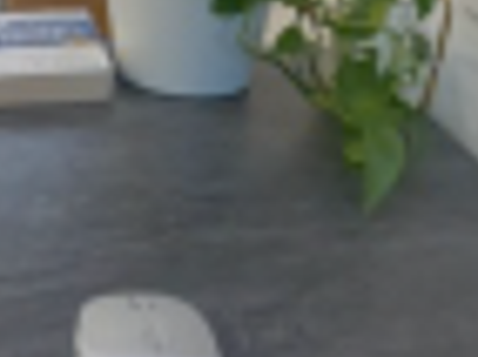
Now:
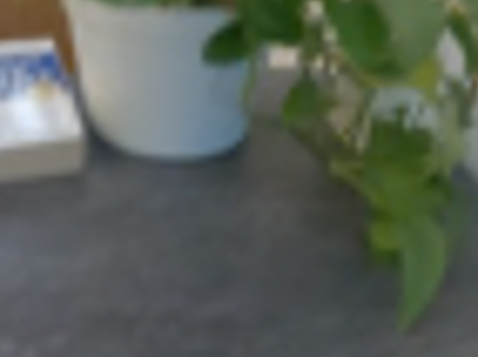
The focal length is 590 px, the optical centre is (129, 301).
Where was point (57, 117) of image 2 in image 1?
[91, 58]
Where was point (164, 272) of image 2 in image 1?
[173, 165]
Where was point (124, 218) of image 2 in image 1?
[142, 131]
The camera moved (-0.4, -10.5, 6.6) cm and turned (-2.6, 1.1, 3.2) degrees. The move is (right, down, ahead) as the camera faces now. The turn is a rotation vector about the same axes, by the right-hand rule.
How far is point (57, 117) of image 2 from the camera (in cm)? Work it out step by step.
In image 1: (91, 58)
Lens distortion: too large to triangulate
Estimated depth ≈ 43.4 cm
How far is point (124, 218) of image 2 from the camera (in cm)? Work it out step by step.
In image 1: (142, 131)
Lens distortion: too large to triangulate
Estimated depth ≈ 39.5 cm
